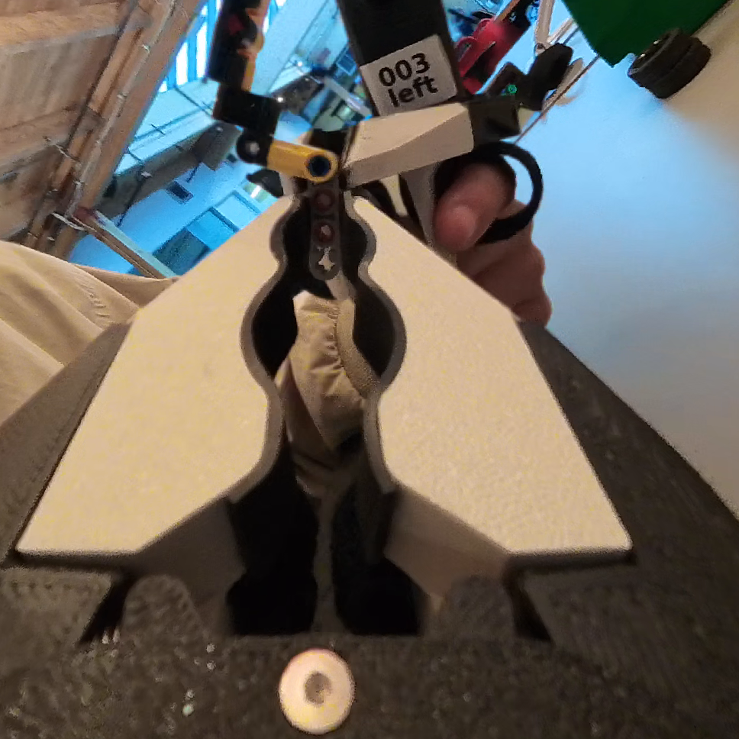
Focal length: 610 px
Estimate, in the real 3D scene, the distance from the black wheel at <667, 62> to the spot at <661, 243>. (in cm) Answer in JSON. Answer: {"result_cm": 18.2}
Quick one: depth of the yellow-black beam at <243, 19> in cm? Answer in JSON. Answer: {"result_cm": 11.1}
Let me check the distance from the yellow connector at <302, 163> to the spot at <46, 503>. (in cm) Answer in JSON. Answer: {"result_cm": 9.3}
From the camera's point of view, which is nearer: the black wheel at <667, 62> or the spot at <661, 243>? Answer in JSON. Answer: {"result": "spot at <661, 243>"}
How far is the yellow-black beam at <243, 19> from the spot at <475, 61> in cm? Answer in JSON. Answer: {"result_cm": 327.5}
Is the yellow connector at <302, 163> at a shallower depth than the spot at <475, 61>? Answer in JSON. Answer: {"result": true}
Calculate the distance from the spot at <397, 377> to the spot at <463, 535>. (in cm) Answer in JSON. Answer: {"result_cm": 2.4}
